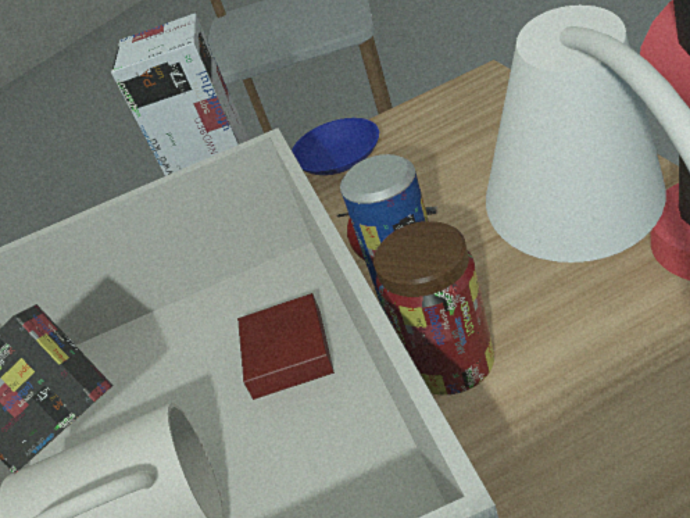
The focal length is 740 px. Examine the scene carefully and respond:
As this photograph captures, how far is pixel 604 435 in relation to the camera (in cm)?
46.4

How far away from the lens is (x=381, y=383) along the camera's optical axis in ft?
1.774

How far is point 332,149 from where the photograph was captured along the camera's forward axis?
0.809 m

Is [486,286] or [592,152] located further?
[486,286]

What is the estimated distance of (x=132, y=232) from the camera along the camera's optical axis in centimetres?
63.1

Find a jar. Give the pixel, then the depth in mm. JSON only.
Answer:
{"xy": [436, 304], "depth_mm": 457}

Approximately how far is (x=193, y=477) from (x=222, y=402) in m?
0.073

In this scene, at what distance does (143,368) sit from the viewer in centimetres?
62.6

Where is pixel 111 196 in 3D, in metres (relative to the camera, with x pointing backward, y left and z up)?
(-2.457, 0.780, 0.209)

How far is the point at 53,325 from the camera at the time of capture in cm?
46.3

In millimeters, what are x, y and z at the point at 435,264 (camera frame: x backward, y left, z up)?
(-455, -55, -3)

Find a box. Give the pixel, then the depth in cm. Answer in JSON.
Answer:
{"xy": [283, 346], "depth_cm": 56.6}

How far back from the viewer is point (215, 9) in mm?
2067

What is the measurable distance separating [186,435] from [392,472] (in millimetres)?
146

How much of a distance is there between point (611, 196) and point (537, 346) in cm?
23.7

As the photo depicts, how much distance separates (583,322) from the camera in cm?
53.6

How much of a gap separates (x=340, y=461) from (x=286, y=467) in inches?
1.54

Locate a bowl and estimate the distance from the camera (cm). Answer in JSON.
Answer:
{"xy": [336, 146], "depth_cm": 81.1}
